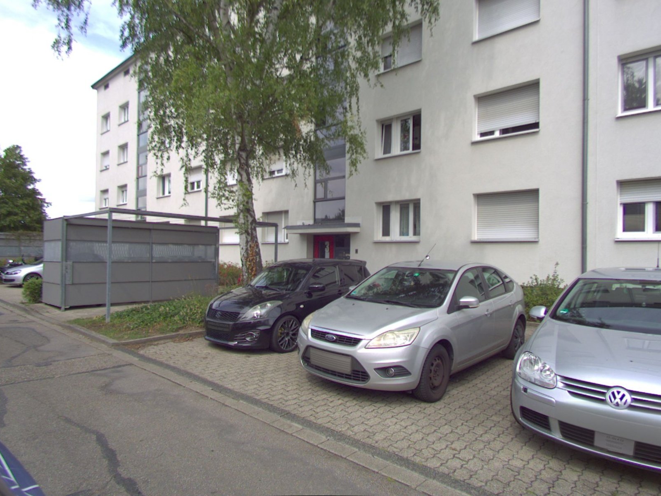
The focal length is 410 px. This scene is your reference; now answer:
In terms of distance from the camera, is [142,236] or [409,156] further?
[409,156]

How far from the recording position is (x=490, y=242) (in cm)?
1135

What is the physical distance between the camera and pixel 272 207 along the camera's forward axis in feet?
57.5

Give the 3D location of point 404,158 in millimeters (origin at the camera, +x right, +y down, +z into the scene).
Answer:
(2361, -2792, 13199)

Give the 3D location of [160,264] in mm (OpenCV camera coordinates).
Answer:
(-4978, 473, 11958)

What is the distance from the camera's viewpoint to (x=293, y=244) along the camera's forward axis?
1654 cm

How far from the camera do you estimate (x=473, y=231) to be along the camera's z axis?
1170 cm

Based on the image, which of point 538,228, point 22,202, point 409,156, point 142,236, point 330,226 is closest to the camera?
point 538,228

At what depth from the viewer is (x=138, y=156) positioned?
26.9 meters

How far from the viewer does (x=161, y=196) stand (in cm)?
2495

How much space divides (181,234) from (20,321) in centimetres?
457

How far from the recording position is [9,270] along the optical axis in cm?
1759

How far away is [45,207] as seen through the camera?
2625 cm

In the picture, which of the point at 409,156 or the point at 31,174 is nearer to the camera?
the point at 409,156

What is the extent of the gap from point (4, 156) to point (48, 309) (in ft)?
71.8

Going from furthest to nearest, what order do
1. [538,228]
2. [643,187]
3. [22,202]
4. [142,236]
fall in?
[22,202], [142,236], [538,228], [643,187]

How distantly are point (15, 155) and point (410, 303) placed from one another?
3001 cm

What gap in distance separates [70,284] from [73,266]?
0.42m

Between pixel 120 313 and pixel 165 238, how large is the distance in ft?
8.94

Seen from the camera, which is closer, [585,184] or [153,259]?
[585,184]

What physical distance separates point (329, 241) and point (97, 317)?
851 cm

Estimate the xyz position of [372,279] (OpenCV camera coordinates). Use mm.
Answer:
(606, 439, 5973)

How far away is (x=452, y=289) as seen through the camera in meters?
5.02
